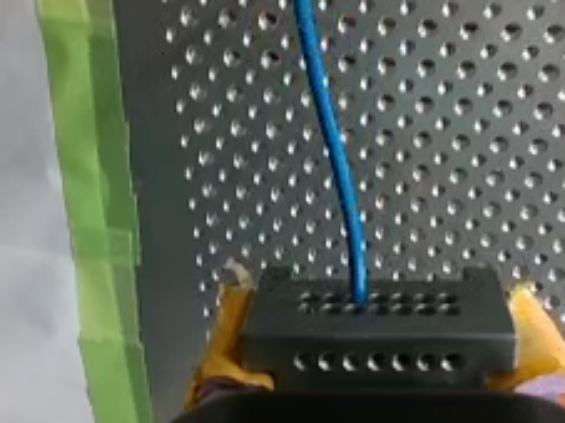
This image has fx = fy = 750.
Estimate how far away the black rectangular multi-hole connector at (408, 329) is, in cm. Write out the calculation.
True span ~ 4.1 cm
Endpoints: (242, 329), (513, 329)
Span in the image = 513 - 242 = 271 px
Depth = focal length * true span / span in the image = 750 * 4.1 / 271 = 11.3 cm
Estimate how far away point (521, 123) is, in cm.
38.7
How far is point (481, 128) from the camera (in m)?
0.39
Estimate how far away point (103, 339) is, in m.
0.50
